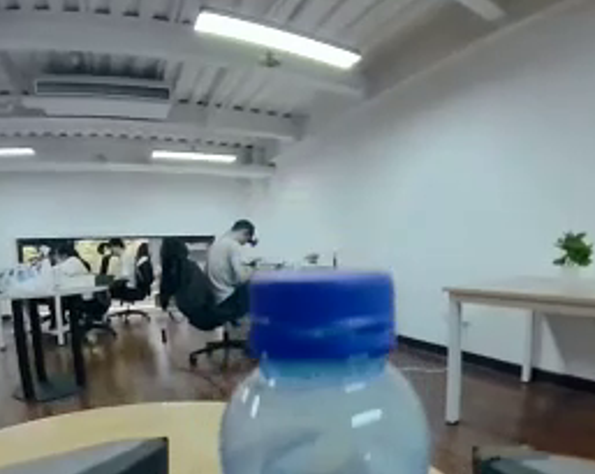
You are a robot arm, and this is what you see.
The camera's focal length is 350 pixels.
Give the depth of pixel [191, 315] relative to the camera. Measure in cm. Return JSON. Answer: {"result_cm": 242.9}
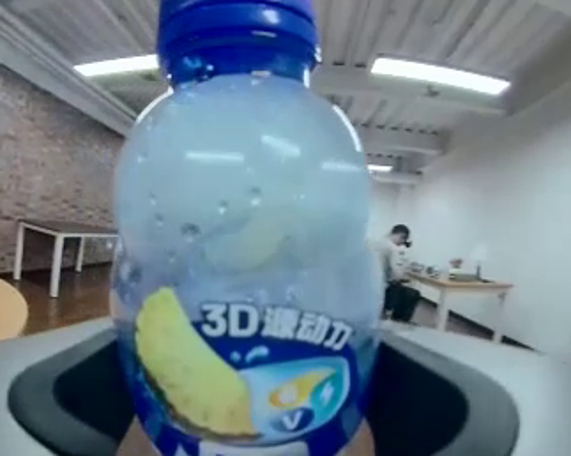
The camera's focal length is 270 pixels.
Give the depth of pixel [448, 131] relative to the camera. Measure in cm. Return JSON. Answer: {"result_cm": 357.3}
